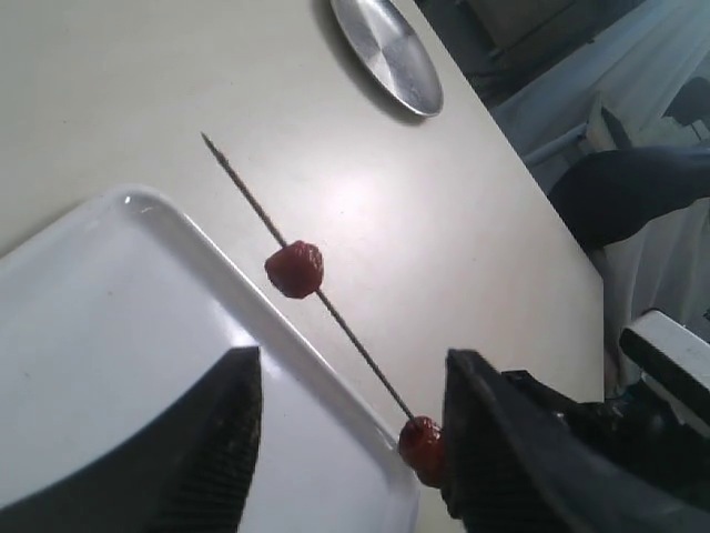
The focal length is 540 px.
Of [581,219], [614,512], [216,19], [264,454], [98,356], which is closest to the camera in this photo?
[614,512]

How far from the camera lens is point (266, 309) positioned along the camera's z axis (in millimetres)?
326

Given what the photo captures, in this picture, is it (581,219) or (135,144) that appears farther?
(581,219)

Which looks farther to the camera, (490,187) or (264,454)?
(490,187)

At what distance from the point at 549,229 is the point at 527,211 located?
0.218ft

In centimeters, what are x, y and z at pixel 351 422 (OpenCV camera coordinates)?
(-0.1, 11.3, 34.3)

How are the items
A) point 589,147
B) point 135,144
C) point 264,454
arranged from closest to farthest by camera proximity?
1. point 264,454
2. point 135,144
3. point 589,147

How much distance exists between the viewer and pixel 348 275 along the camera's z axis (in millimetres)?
411

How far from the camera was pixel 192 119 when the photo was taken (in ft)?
1.19

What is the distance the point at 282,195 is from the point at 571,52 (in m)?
1.86

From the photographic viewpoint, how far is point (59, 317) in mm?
243

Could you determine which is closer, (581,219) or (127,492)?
(127,492)

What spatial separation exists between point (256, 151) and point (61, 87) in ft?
0.43

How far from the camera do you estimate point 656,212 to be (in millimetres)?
889

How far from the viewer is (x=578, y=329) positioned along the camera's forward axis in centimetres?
71.8

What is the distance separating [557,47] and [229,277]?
199.6 centimetres

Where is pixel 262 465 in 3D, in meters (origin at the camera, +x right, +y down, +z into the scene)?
(-0.047, 0.116, 0.284)

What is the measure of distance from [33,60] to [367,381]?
276 mm

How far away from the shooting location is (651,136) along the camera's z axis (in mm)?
1811

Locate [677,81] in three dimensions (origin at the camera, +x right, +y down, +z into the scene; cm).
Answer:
(105.5, -52.1, 179.8)

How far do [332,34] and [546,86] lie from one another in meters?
1.59

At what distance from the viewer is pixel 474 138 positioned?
0.75 metres

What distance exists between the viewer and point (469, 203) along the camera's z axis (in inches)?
25.24
